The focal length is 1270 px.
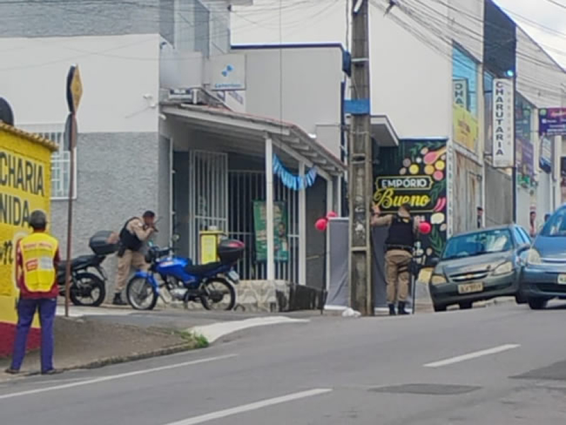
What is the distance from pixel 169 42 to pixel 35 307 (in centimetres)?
1105

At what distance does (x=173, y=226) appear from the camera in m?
24.0

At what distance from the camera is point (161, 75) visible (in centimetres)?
2319

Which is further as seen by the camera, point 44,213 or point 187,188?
point 187,188

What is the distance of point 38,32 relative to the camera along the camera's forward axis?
2328 centimetres

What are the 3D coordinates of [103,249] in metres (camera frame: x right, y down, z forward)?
(-2.94, 0.61, 20.77)

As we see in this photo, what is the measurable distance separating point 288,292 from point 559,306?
511cm

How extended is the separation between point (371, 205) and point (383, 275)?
1303 millimetres

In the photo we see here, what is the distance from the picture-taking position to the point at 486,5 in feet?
158

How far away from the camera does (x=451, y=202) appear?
40.6 metres

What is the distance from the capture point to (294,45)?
30.7 metres

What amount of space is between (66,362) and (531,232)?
39.6 meters

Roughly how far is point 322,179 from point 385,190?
12.3 metres

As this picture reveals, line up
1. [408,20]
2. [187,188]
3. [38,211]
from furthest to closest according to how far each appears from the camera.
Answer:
[408,20], [187,188], [38,211]

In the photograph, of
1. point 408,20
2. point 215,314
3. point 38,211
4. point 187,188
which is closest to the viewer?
point 38,211

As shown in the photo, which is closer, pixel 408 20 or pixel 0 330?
pixel 0 330

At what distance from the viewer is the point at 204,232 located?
77.2 feet

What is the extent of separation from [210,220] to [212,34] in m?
4.30

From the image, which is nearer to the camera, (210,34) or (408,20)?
(210,34)

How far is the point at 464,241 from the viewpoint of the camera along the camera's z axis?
22750 millimetres

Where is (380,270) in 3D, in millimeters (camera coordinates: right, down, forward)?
(1675, 985, 21703)

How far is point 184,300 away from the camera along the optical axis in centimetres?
2080

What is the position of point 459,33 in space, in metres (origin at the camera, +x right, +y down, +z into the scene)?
(5.99, -6.10, 43.06)
